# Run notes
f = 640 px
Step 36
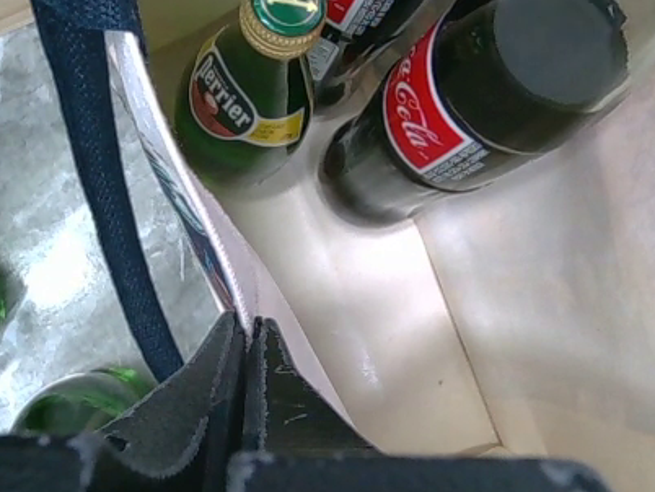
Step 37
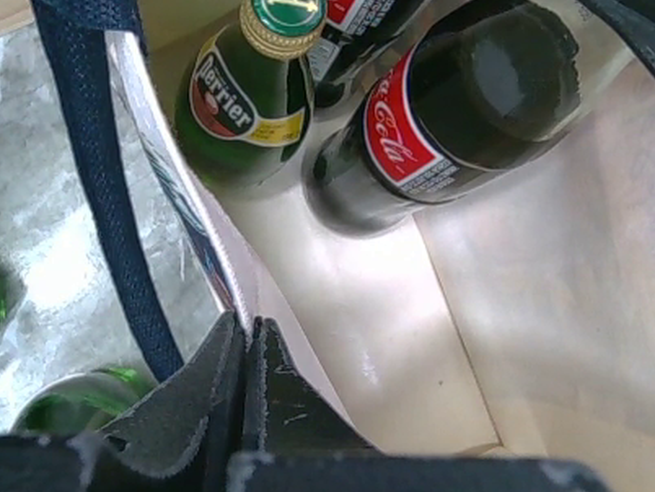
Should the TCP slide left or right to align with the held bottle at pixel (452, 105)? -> From the hand's current position, the held bottle at pixel (452, 105) is to the right.
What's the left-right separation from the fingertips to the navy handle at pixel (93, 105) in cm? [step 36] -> The lateral offset of the navy handle at pixel (93, 105) from the gripper fingertips is 3.8 cm left.
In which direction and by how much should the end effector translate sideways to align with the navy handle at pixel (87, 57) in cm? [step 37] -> The left/right gap between the gripper fingers and the navy handle at pixel (87, 57) measures 3.6 cm left.
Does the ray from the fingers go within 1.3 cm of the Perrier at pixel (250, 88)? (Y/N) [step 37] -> N
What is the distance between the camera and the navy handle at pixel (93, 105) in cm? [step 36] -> The navy handle at pixel (93, 105) sits 14.8 cm from the camera.
